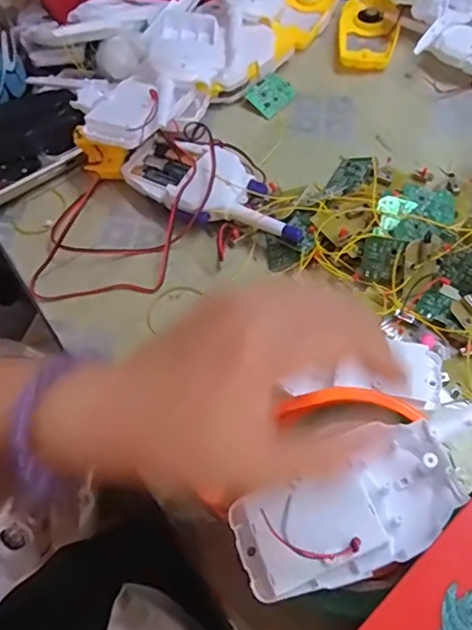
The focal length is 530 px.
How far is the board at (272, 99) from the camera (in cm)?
50.8
